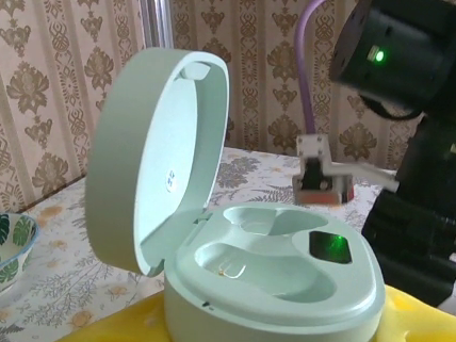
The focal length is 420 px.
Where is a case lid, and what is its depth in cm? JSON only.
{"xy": [132, 197], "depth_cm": 7.1}
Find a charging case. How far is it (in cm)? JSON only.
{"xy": [279, 260], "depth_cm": 7.7}
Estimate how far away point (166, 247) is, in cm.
9.1
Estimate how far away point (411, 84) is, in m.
0.249
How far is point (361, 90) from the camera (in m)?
0.258
